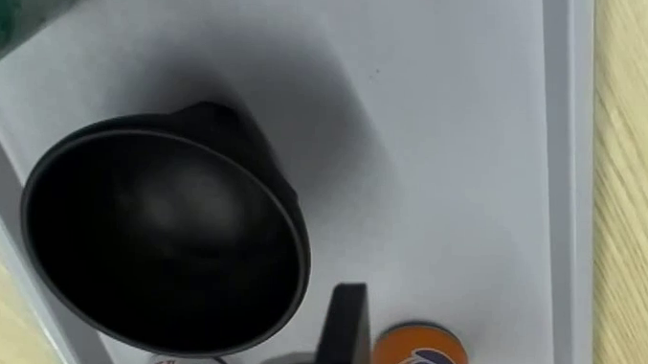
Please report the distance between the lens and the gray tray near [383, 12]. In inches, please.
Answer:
11.9
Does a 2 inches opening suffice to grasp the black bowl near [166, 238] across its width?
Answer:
Nope.
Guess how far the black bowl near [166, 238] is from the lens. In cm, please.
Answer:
34.8
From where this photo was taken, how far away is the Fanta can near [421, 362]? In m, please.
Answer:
0.370
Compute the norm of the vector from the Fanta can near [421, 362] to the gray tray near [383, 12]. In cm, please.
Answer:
17.8
